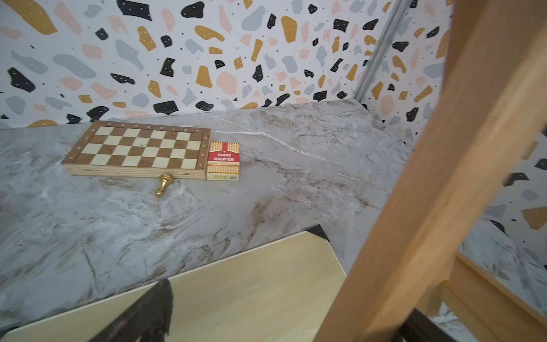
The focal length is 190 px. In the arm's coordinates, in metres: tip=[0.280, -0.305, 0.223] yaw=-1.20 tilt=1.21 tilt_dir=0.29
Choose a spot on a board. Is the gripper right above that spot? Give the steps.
Board: pixel (118, 148)
Where the gripper would land: (240, 334)
Offset right in the picture ≈ -0.255 m
Offset up in the picture ≈ 0.255 m
Picture right, in the arm's axes = (cos(yaw), sin(yaw)) = (cos(-1.20), sin(-1.20)) = (0.362, -0.932)
Picture up, in the arm's axes = (-sin(yaw), cos(yaw)) = (0.932, 0.362)
Move = offset right * picture right + offset up * picture up = -0.255 * (0.362, -0.932) + 0.255 * (0.932, 0.362) = (0.145, 0.330) m
New position = tip + move = (0.280, -0.305) + (0.145, 0.330) = (0.425, 0.025) m
Length of the move = sqrt(0.145^2 + 0.330^2) = 0.360 m
Lined up (within 0.02 m)? 0.360 >= 0.02, so no
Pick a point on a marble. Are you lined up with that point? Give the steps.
Marble: pixel (92, 239)
Where the gripper would land: (240, 334)
Offset right in the picture ≈ -0.233 m
Offset up in the picture ≈ 0.105 m
Picture right, in the arm's axes = (cos(yaw), sin(yaw)) = (cos(-1.20), sin(-1.20)) = (0.362, -0.932)
Picture up, in the arm's axes = (-sin(yaw), cos(yaw)) = (0.932, 0.362)
Move = offset right * picture right + offset up * picture up = -0.233 * (0.362, -0.932) + 0.105 * (0.932, 0.362) = (0.014, 0.255) m
New position = tip + move = (0.280, -0.305) + (0.014, 0.255) = (0.294, -0.050) m
Length of the move = sqrt(0.014^2 + 0.255^2) = 0.255 m
Lined up (within 0.02 m)? 0.255 >= 0.02, so no
